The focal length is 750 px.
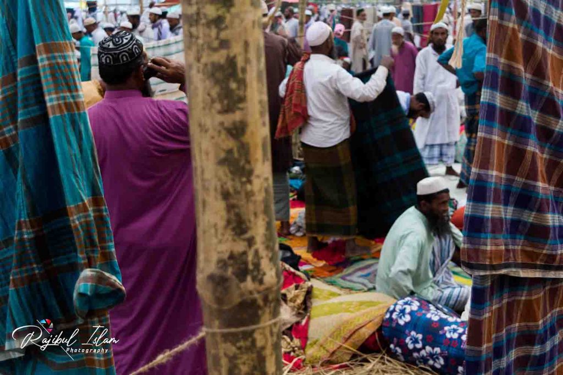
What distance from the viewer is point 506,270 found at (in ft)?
7.44

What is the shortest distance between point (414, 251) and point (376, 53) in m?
9.55

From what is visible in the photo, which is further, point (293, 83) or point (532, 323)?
point (293, 83)

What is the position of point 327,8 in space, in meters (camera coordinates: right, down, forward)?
(1.16, -4.52, 18.92)

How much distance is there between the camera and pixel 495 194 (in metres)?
2.22

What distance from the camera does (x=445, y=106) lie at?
852 cm

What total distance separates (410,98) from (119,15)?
1405 cm

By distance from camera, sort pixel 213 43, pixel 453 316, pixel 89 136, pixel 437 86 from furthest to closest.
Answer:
pixel 437 86 > pixel 453 316 > pixel 89 136 > pixel 213 43

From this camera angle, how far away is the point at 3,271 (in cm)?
224

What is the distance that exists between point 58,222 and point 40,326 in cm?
31

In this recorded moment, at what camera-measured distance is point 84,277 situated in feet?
7.00

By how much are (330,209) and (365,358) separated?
1.82 m

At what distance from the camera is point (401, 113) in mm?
5754

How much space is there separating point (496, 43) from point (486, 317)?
33.1 inches

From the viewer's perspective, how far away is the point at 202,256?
3.58ft

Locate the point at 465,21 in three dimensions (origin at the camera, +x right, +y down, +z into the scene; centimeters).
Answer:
(302, -272, 1228)

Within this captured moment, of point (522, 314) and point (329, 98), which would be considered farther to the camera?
point (329, 98)

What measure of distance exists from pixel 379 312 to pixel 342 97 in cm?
196

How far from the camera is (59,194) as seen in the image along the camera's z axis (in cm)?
224

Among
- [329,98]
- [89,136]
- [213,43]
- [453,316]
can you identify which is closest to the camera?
[213,43]

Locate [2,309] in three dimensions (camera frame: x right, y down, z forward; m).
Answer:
(-0.84, 0.36, 2.25)

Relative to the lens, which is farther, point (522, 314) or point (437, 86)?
point (437, 86)

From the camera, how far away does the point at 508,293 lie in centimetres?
238
